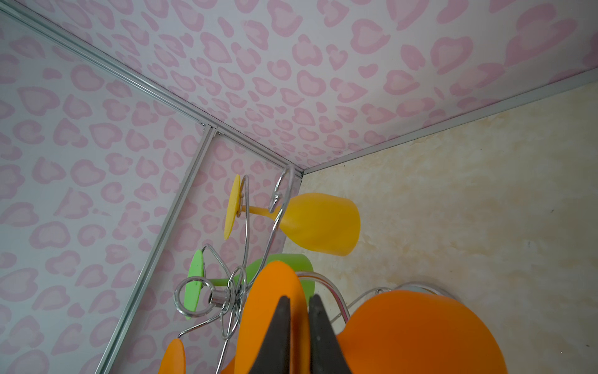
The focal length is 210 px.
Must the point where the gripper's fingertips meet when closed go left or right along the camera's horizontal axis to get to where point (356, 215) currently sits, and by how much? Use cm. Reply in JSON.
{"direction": "right", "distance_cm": 8.0}

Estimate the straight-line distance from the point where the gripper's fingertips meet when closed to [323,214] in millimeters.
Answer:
177

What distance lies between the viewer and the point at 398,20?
1.065ft

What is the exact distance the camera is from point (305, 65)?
44.9cm

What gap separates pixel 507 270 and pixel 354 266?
267 mm

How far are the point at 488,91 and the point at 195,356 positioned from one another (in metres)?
1.005

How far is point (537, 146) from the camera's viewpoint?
30.3cm

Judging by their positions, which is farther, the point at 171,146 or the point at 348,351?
the point at 171,146

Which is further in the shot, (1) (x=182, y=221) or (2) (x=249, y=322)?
(1) (x=182, y=221)

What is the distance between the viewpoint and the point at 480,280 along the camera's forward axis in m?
0.301

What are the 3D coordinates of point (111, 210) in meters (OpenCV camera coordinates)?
(-0.541, 0.061, 0.608)

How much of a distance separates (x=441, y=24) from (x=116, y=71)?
2.695 feet

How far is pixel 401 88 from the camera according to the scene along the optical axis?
0.426m

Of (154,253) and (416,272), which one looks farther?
(154,253)

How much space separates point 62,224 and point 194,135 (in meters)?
0.415

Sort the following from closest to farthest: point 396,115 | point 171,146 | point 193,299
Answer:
point 193,299, point 396,115, point 171,146

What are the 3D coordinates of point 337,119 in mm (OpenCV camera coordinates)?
(110, -174, 566)

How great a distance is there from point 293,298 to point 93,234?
29.80 inches

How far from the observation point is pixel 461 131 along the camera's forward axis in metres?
0.402

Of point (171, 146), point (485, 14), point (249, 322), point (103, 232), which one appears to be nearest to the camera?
point (249, 322)

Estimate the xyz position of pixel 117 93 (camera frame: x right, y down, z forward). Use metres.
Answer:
(-0.549, -0.271, 0.637)

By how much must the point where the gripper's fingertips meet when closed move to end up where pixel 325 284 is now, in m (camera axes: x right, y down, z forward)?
(0.033, 0.048, 0.136)

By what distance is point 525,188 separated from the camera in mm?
297

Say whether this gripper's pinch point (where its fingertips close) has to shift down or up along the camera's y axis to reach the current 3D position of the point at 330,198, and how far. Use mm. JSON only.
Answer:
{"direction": "up", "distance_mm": 37}

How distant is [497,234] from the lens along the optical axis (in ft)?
0.997

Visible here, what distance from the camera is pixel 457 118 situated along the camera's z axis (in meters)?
0.426

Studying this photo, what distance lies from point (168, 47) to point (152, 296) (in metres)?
0.664
